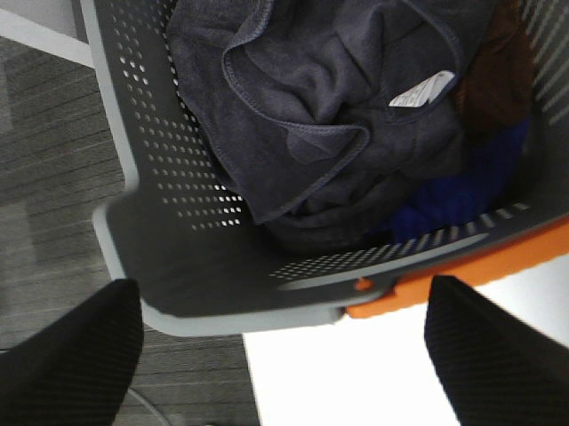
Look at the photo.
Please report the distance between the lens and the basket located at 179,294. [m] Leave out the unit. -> 0.252
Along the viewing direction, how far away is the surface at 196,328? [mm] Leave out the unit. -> 220
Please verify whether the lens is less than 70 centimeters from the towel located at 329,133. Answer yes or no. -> yes
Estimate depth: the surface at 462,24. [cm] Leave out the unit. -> 26.2
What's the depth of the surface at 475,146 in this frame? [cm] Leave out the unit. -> 30.1
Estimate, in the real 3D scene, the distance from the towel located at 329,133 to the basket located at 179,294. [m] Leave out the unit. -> 0.137
